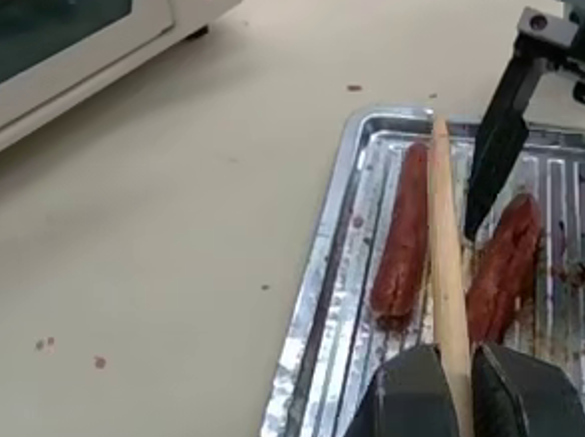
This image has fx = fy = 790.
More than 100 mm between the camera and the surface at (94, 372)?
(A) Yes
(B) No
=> A
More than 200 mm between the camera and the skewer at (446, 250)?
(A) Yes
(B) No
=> B
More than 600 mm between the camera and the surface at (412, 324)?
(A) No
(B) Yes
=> A
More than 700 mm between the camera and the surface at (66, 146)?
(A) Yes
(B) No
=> B
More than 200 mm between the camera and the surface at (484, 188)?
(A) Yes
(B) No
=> A
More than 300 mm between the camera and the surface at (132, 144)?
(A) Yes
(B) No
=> A
